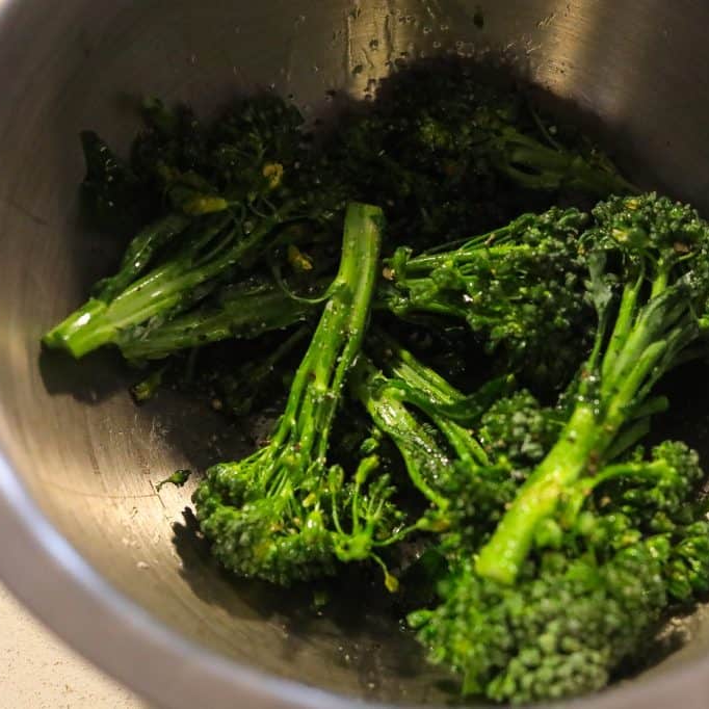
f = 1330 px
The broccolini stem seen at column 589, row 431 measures 0.5 inches across.
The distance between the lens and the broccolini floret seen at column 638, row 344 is 13.2 inches.
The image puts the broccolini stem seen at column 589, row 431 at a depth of 12.7 inches.
